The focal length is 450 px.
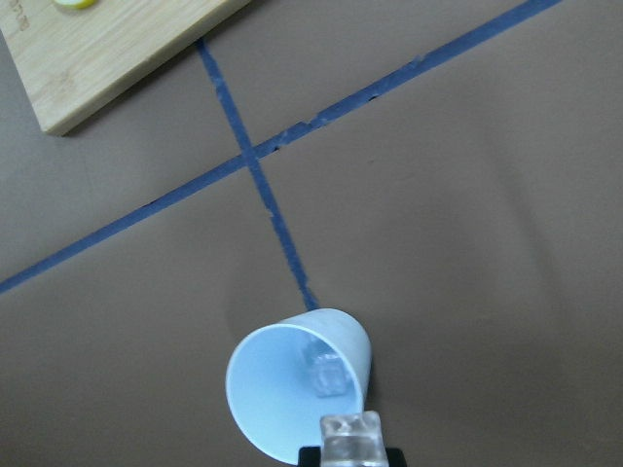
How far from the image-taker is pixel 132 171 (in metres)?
0.36

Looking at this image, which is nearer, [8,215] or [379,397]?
[379,397]

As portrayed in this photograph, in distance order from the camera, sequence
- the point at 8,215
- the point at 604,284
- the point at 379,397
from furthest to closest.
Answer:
1. the point at 8,215
2. the point at 379,397
3. the point at 604,284

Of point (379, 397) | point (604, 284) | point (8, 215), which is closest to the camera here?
point (604, 284)

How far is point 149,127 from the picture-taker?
35.6 cm

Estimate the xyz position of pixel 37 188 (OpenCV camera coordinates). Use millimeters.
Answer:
(-244, -39, 398)

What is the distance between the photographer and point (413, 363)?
11.89 inches

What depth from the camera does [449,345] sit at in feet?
0.96

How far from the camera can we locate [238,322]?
343 mm

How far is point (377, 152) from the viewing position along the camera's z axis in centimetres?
30.0

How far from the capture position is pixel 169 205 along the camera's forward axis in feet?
1.17

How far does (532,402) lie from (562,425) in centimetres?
2.1

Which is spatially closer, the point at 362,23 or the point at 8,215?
the point at 362,23

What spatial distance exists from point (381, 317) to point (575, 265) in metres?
0.12

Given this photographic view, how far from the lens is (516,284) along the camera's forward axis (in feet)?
0.91

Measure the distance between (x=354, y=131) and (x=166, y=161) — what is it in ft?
0.50

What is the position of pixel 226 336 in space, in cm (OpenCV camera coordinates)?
(-6.7, 8.0, 34.7)

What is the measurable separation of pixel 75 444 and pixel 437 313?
34.5cm

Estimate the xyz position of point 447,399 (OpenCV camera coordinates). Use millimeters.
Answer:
(89, 110, 296)

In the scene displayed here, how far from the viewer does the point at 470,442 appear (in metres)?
0.29

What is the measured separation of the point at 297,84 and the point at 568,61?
0.17 metres

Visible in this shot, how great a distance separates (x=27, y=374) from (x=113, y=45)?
0.31 m

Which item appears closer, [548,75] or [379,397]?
[548,75]
